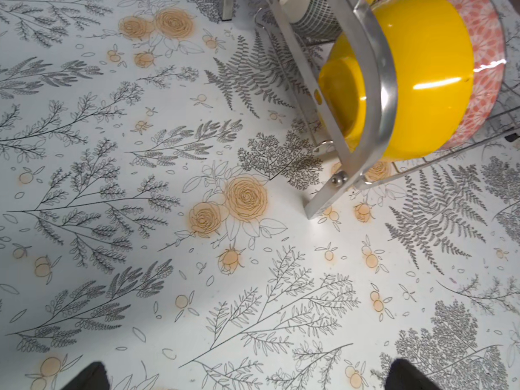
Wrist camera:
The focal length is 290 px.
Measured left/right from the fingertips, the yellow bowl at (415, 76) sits 10.2 cm to the right.
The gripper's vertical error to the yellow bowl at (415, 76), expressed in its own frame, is 7.7 cm up.
